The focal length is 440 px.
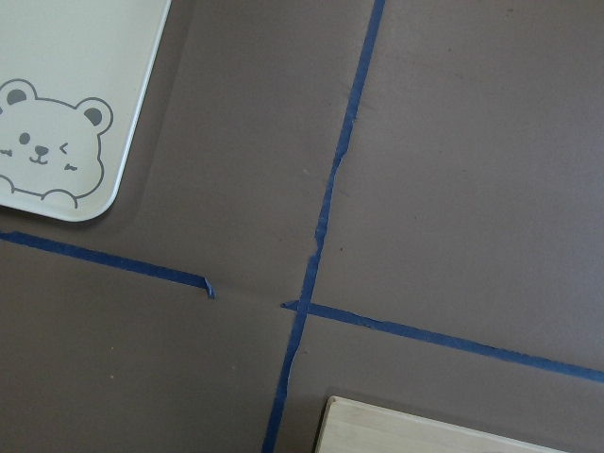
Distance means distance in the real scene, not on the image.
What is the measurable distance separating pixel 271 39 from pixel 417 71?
14.1 cm

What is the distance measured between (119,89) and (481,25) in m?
0.347

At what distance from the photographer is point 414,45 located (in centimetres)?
41.6

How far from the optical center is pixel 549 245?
40.7 centimetres

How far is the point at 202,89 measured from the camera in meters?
0.397

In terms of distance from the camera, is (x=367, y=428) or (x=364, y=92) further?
(x=364, y=92)

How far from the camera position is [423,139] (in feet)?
1.337

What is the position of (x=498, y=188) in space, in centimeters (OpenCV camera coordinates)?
(18.3, -3.5, 40.9)

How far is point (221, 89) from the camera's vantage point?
1.307 feet

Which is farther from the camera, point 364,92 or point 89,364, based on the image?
point 364,92

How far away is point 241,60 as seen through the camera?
402 millimetres

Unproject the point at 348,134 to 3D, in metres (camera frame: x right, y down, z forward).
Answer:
(0.042, -0.084, 0.403)

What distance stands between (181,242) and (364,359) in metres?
0.191

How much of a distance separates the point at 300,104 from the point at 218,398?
10.67 inches

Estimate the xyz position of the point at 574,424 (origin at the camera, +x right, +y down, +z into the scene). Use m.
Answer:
(0.246, 0.181, 0.394)

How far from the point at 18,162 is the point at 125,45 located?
0.140 meters

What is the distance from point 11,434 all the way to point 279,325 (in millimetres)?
238

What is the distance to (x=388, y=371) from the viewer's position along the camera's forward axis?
0.386m

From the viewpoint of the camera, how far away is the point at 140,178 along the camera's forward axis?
385 mm

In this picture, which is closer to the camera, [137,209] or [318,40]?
[137,209]

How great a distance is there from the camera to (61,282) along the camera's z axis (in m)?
0.373
